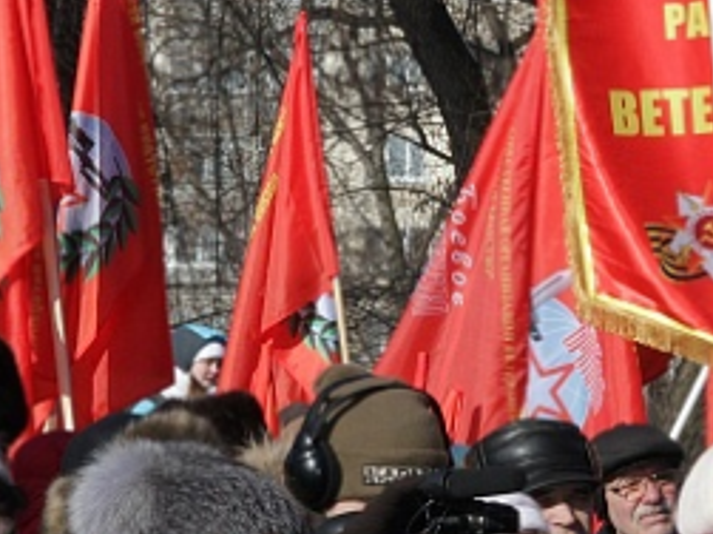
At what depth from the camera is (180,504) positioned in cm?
411

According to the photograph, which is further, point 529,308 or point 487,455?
point 529,308

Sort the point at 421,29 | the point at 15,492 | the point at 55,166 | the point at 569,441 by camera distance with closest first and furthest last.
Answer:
the point at 15,492
the point at 569,441
the point at 55,166
the point at 421,29

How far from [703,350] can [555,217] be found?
2045 millimetres

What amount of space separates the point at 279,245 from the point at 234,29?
4.76 m

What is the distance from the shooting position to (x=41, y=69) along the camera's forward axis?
29.9 feet

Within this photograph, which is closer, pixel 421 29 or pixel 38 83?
pixel 38 83

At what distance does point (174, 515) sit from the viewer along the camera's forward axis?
4.10m

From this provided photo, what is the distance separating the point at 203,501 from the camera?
13.5 feet

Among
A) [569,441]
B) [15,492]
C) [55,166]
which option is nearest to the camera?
[15,492]

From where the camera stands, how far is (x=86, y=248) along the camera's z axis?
29.8 feet

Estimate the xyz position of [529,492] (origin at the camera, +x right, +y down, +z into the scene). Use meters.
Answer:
(0.32, 0.42, 5.60)

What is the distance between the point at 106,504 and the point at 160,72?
1125 centimetres

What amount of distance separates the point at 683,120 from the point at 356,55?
934cm

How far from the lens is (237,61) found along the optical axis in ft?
48.6

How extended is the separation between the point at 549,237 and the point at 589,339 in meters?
0.42

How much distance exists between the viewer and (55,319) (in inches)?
342

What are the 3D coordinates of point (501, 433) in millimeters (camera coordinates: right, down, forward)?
(276, 316, 5800)

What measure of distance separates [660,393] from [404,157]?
6985 mm

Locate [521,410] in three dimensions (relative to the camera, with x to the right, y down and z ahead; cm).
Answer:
(49, 43, 906)

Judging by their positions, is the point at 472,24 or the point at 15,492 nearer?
the point at 15,492

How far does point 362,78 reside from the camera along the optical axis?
55.9 ft

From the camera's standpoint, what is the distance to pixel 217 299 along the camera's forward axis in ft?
54.7
